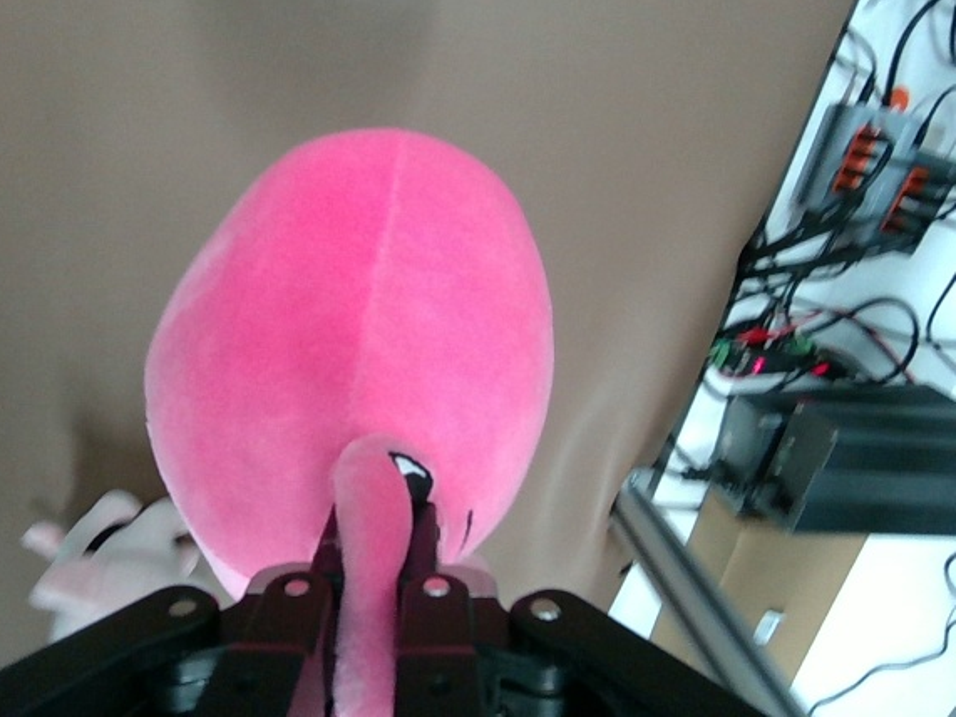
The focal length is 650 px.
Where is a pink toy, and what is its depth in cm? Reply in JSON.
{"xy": [350, 340], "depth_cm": 16.0}
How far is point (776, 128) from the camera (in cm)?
55.5
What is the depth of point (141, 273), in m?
0.523
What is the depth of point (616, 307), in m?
0.603
